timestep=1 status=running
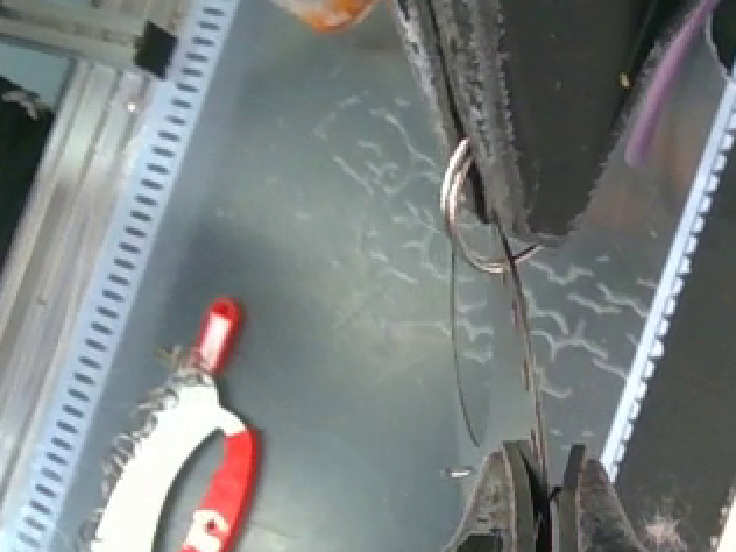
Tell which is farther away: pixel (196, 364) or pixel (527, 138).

Pixel (196, 364).

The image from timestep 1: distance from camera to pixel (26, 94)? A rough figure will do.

838 mm.

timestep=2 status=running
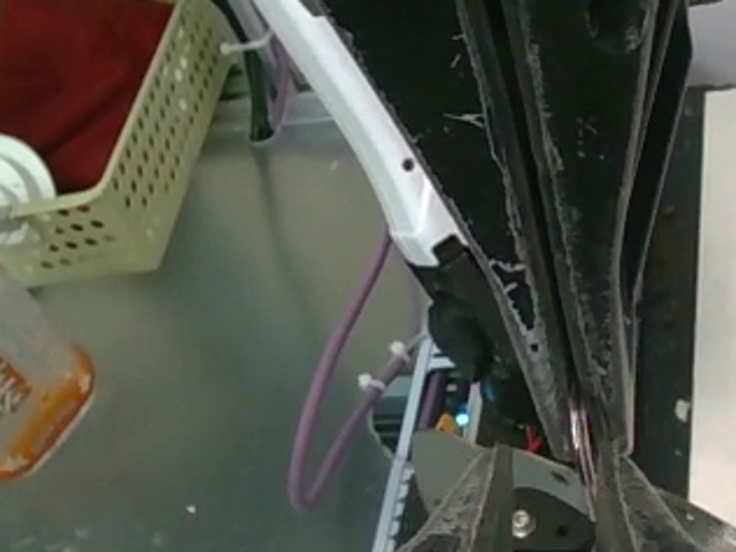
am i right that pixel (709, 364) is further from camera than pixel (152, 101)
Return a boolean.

False

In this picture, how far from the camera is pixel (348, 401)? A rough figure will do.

606 mm.

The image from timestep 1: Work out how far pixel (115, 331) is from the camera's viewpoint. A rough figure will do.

682 mm.

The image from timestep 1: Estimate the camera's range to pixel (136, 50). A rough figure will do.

692 mm.

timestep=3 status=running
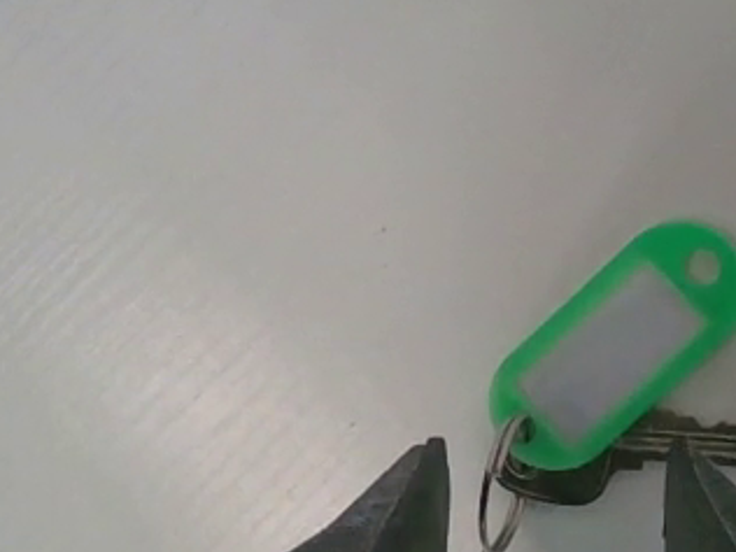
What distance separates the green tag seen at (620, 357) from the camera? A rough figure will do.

161 mm.

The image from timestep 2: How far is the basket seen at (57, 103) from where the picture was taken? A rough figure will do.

827 mm.

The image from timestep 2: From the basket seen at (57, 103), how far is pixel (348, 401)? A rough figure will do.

371 mm.

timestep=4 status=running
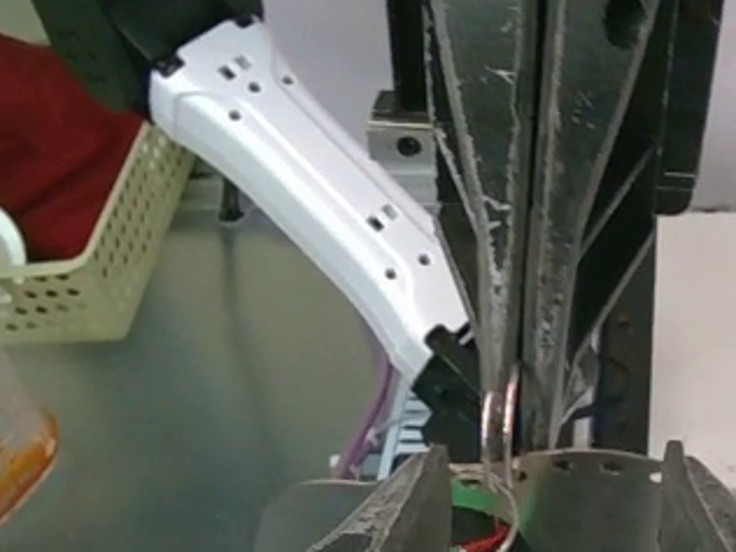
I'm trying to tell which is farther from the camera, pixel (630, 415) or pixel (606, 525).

Pixel (630, 415).

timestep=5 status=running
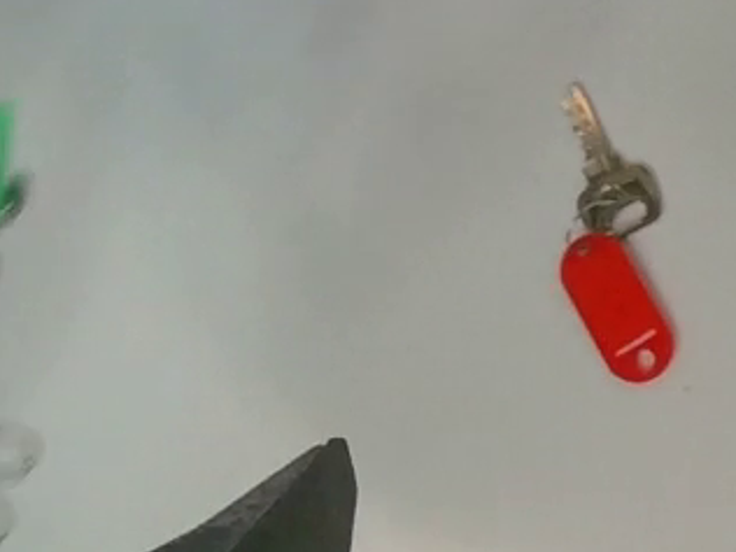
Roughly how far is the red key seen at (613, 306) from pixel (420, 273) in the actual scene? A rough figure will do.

71 mm.

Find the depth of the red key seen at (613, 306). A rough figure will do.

298 mm.

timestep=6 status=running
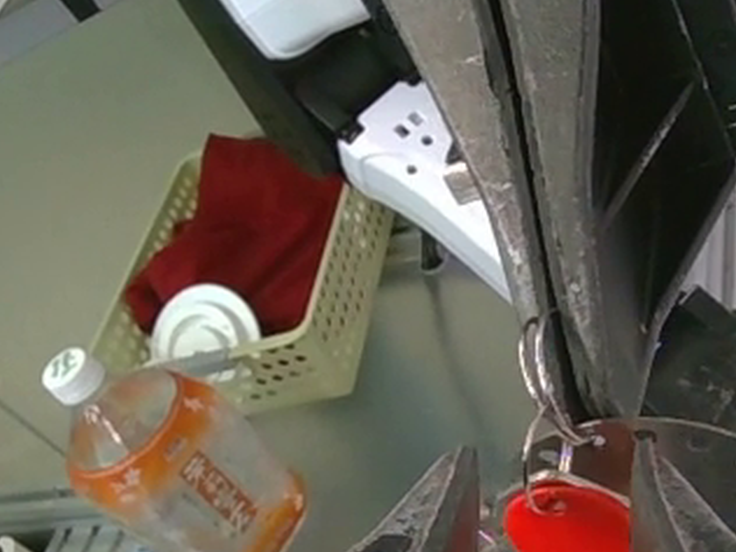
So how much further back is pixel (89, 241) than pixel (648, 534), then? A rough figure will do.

1335 mm.

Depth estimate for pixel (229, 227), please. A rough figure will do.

917 mm.

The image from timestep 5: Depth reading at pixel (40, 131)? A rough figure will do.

442 mm.

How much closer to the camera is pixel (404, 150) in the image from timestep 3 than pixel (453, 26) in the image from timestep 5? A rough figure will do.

171 mm.

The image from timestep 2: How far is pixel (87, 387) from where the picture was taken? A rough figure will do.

671 mm.

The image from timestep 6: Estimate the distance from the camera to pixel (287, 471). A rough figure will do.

714 mm.

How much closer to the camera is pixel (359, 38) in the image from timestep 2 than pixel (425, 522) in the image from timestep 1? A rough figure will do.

395 mm.

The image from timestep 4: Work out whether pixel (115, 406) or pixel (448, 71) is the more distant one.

Pixel (115, 406).

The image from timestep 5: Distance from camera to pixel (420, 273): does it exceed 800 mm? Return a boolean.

False

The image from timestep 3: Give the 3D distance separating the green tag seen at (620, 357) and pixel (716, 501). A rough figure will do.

51 mm.

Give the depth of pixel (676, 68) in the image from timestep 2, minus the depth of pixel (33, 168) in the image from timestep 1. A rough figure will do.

-610 mm.

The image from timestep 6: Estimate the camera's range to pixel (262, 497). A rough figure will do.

684 mm.

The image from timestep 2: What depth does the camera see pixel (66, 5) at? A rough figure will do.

860 mm.

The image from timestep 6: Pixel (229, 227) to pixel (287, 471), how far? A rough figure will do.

276 mm.

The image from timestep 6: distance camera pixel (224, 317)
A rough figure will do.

833 mm.

